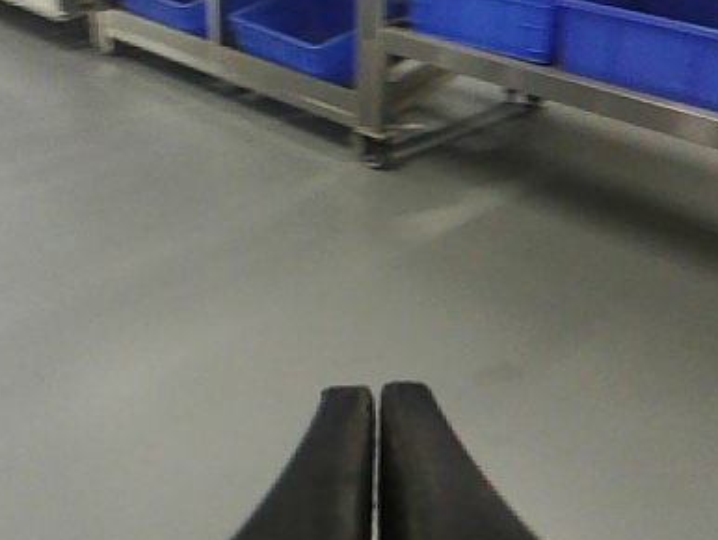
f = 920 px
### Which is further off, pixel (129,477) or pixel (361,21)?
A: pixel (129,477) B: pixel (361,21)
B

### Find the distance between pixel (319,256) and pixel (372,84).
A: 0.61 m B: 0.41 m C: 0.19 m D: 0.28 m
A

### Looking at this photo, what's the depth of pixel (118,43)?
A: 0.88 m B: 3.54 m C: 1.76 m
B

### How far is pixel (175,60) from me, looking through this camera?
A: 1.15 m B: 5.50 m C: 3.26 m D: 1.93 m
C

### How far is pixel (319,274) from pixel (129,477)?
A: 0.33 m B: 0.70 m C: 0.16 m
B

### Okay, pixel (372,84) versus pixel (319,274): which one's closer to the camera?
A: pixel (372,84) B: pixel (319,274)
B

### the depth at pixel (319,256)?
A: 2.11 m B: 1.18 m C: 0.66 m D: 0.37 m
A

